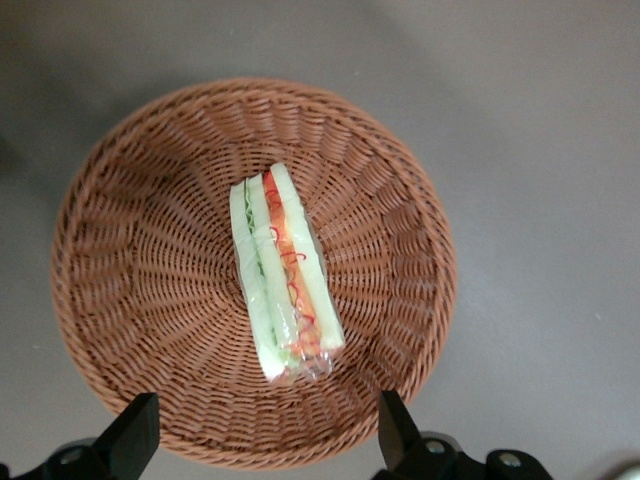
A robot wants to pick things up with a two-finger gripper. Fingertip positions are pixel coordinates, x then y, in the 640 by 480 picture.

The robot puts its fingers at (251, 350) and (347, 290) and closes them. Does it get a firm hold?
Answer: Yes

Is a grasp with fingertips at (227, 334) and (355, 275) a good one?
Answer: Yes

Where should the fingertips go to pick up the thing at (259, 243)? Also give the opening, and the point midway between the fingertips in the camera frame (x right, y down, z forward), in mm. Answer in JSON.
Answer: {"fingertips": [[226, 315], [347, 266]], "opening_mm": 79, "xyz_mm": [-22, 28, 233]}

